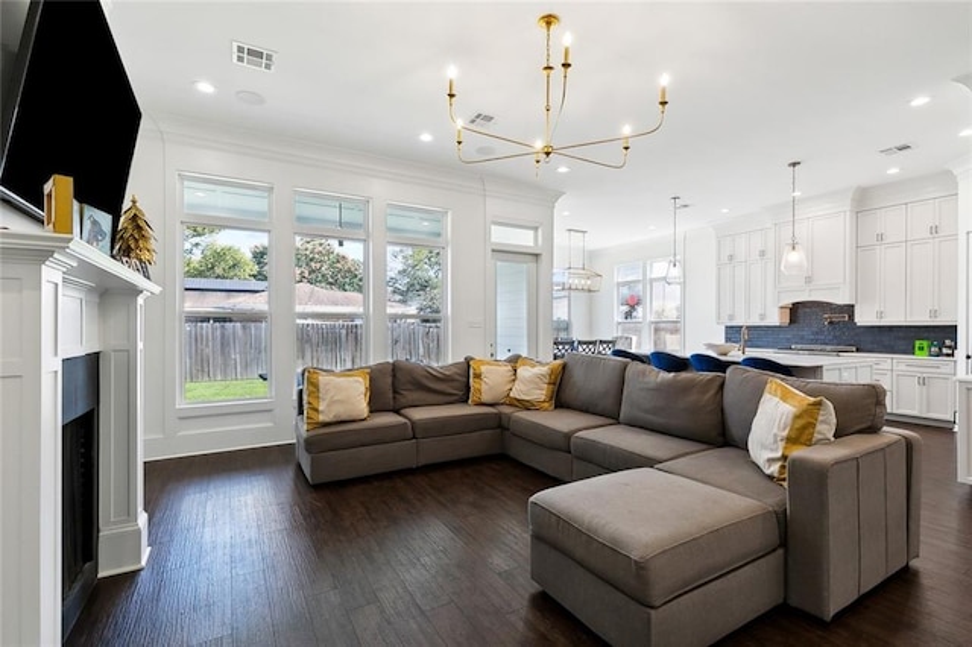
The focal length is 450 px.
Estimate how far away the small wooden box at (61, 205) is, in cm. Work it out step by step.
Opposite edges: (60, 174), (60, 234)
Actual size ≈ 18.5 cm
Size in the image = 234 − 174 = 60 px
Distance from the camera = focal length × actual size ÷ size in the image = 450 × 18.5 ÷ 60 = 138.8 cm
